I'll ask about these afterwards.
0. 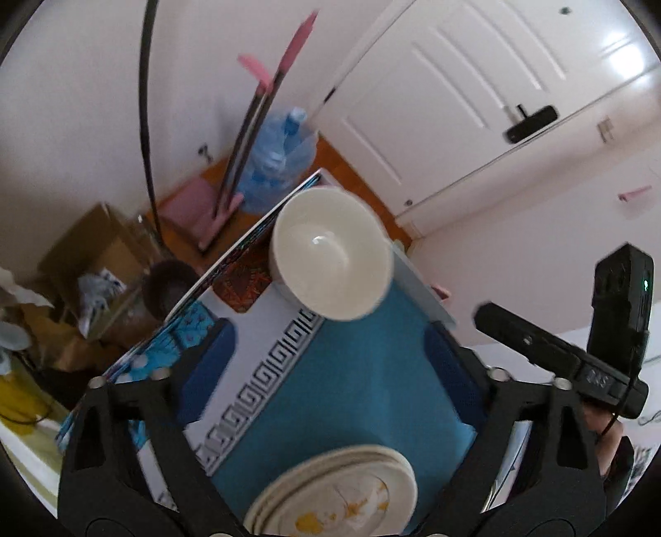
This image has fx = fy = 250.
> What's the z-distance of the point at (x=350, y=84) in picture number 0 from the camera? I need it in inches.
32.6 in
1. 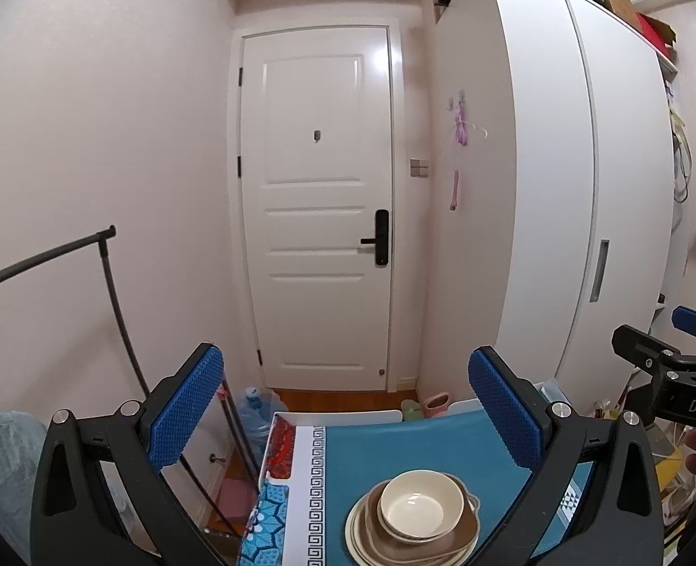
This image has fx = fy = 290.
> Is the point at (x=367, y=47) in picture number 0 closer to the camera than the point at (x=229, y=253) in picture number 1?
Yes
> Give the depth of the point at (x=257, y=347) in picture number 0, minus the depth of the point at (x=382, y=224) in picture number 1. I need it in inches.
-41.9 in
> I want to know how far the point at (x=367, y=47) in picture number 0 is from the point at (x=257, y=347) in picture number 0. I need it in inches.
40.1 in
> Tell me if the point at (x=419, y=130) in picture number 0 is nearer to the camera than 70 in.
Yes
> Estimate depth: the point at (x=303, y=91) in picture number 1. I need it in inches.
41.3 in
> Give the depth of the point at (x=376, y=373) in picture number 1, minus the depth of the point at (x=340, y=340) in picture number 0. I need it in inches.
50.7 in
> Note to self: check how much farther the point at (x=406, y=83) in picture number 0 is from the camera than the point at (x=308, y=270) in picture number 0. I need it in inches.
20.5 in
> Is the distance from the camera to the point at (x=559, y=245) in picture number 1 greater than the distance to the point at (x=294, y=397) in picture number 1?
No
